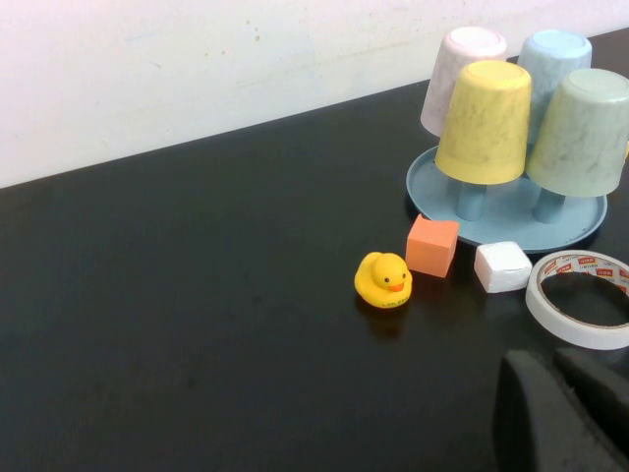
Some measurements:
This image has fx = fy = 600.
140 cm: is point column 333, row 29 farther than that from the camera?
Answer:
No.
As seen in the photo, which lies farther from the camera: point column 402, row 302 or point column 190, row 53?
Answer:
Point column 190, row 53.
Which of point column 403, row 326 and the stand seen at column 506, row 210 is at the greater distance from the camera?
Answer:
The stand seen at column 506, row 210.
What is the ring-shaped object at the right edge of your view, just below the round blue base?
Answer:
A roll of white tape.
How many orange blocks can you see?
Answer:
Just one.
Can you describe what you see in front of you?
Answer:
I see a dark tabletop against a white wall, with most of the objects gathered towards the right. There are pastel cups upside down on a round blue stand, and near them a small yellow toy, an orange block, a white block and a roll of tape. Part of a dark gripper shows in the bottom right corner.
